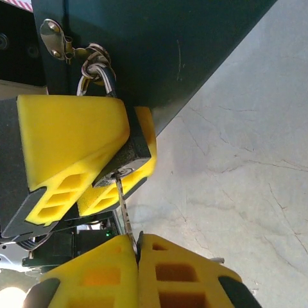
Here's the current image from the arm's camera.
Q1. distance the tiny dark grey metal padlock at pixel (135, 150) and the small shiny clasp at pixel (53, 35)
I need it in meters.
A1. Around 0.064 m.

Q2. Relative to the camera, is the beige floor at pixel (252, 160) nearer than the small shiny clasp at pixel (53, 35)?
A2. No.

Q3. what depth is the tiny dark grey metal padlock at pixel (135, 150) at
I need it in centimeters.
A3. Roughly 8.6 cm.

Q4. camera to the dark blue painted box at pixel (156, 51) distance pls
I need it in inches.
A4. That's 3.5 in.

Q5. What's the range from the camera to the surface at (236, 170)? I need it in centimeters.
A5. 18.3 cm.

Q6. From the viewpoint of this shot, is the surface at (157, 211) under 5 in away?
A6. No.

